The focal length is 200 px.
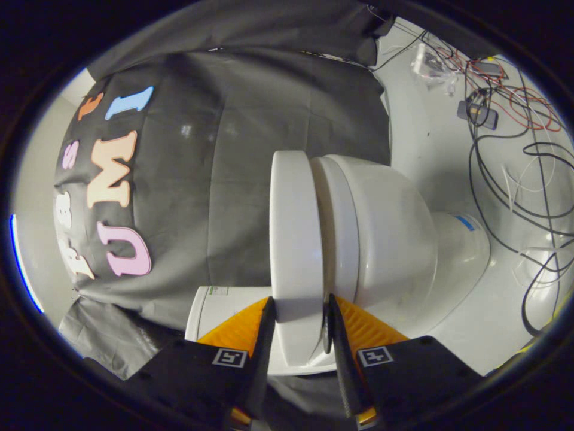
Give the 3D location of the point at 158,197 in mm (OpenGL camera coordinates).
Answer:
(-506, 87, -649)

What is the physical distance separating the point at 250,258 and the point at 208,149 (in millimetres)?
489

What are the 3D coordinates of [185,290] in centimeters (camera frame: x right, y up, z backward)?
(-45.9, -36.9, -72.6)

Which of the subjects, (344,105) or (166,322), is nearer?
(344,105)

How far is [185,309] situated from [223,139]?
33.88 inches

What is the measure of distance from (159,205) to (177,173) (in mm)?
161

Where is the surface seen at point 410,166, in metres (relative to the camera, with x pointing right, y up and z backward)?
(0.361, 0.174, -0.482)

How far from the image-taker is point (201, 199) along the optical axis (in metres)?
0.673

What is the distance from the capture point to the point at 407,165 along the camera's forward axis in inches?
19.59

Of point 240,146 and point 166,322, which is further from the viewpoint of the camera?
point 166,322

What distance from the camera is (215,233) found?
0.694m

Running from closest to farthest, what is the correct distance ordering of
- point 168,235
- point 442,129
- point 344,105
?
point 442,129 < point 344,105 < point 168,235

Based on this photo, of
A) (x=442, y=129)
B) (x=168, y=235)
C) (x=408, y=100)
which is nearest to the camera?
(x=442, y=129)

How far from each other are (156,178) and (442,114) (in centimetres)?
94.5

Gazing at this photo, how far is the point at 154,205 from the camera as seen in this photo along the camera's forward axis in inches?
25.68

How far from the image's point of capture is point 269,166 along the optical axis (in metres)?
0.663

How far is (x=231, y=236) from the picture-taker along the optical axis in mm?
698

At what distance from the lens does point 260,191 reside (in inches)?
26.71

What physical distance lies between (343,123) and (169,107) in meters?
0.704

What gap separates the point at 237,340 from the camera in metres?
0.078

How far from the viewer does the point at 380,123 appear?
2.002ft

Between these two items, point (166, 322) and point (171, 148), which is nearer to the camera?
point (171, 148)

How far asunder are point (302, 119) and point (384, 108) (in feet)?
1.113
